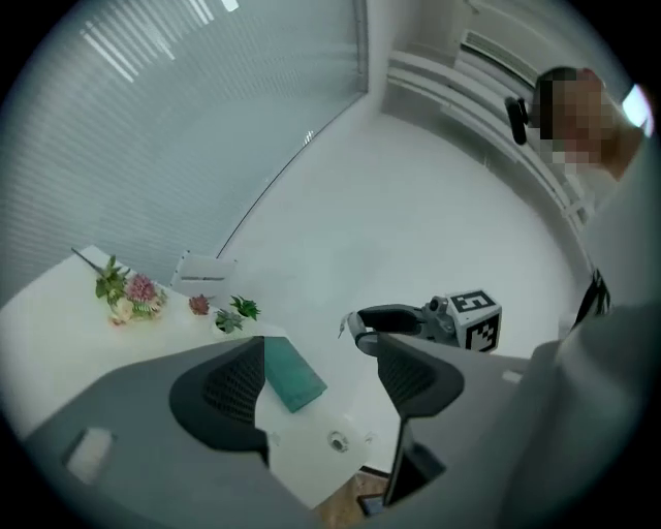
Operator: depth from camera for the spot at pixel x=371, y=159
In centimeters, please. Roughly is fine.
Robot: ~106 centimeters
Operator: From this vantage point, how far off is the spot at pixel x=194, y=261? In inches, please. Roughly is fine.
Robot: ~21 inches
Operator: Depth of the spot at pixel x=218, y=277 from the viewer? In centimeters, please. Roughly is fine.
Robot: ~73 centimeters
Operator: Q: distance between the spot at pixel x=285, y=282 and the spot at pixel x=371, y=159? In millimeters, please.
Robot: ~1106 millimeters
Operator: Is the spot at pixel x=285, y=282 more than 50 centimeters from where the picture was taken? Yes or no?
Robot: yes
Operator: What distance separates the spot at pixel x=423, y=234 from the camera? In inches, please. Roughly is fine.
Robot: ~36 inches
